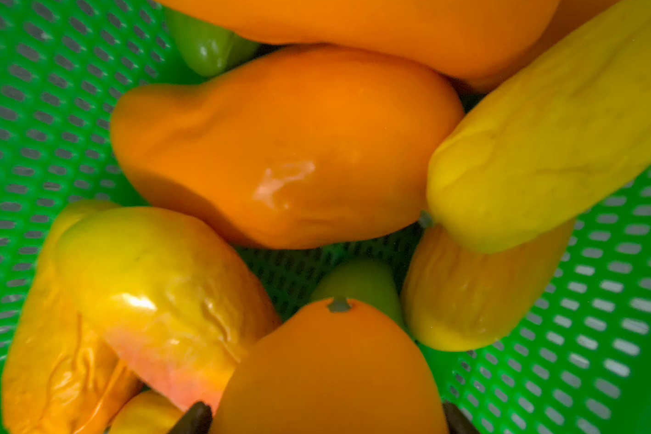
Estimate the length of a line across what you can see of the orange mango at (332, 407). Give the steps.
Actual span ≈ 5.7 cm
Edge pixels: (219, 407), (442, 407)
Span in the image = 442 − 219 = 223 px
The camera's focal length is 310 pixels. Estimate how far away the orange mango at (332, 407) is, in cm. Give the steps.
Depth = focal length × actual span / span in the image = 310 × 5.7 / 223 = 7.9 cm
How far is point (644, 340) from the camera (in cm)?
10.3
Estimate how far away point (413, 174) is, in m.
0.11
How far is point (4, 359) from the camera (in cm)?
13.8
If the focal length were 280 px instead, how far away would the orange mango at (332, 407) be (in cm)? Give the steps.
Depth = focal length × actual span / span in the image = 280 × 5.7 / 223 = 7.2 cm
